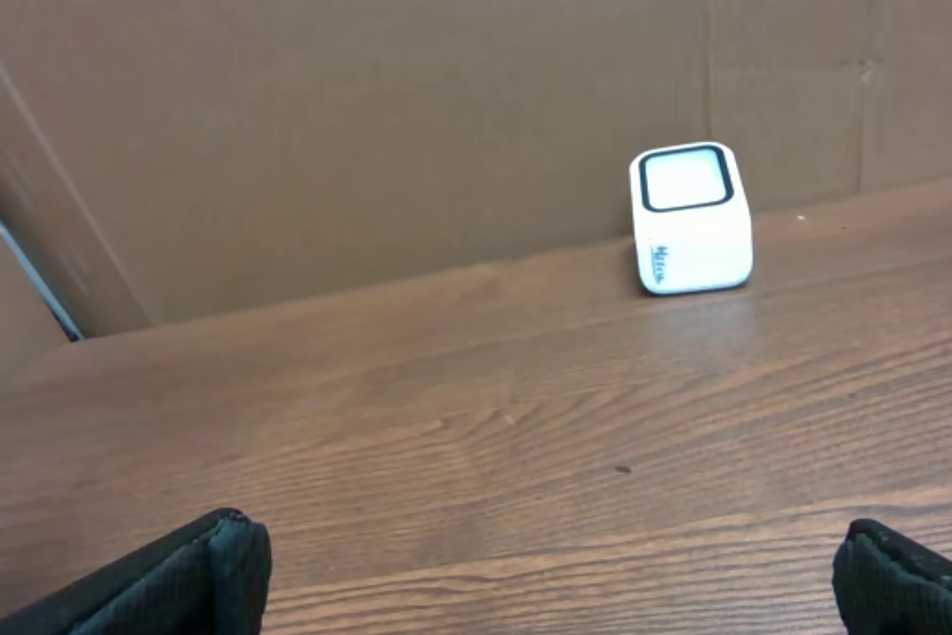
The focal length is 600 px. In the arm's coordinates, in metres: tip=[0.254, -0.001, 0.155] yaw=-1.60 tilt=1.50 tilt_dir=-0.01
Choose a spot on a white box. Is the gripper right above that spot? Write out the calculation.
White box: pixel (692, 220)
Where the gripper would land: below the picture
Error right in the picture: about 0.097 m
Error up in the picture: about 0.387 m
Picture right, in the arm's axes = (cos(yaw), sin(yaw)) = (cos(-1.60), sin(-1.60)) = (-0.029, -1.000)
Picture up, in the arm's axes = (-sin(yaw), cos(yaw)) = (1.000, -0.029)
Move = error right * picture right + error up * picture up = 0.097 * (-0.029, -1.000) + 0.387 * (1.000, -0.029) = (0.384, -0.108) m
Goal = tip + move = (0.254, -0.001) + (0.384, -0.108) = (0.638, -0.109) m
Length of the move = sqrt(0.384^2 + (-0.108)^2) = 0.399 m
Lined up (within 0.02 m)? 0.399 >= 0.02, so no
